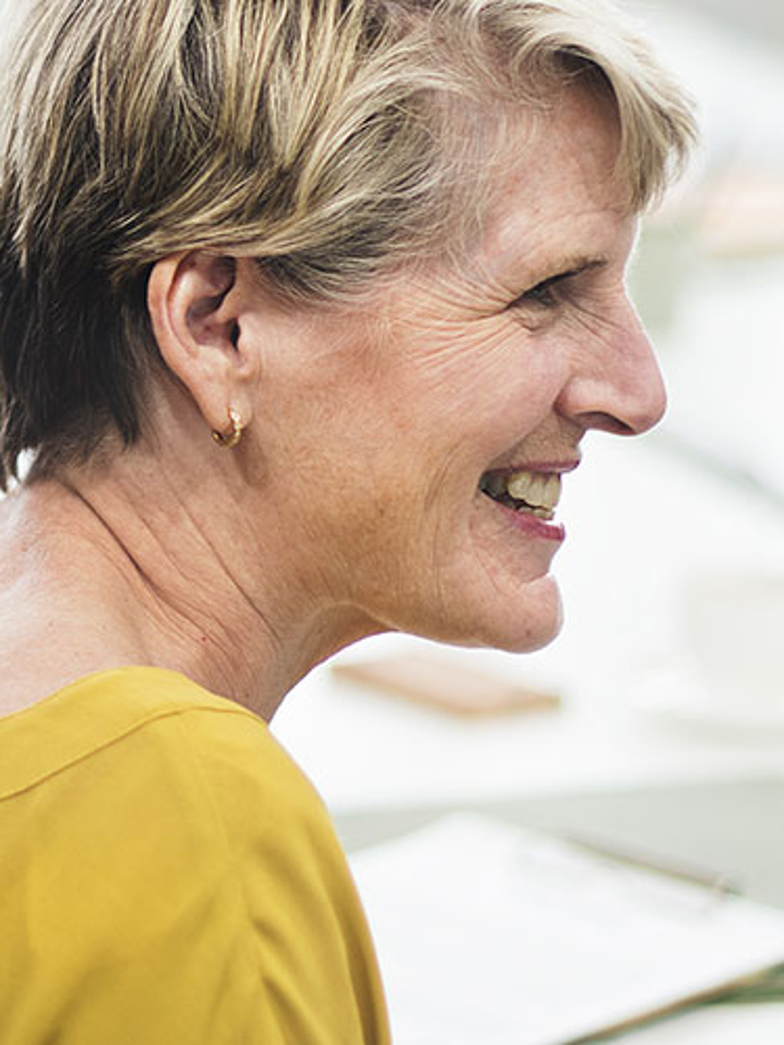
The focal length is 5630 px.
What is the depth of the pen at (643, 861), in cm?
235.1
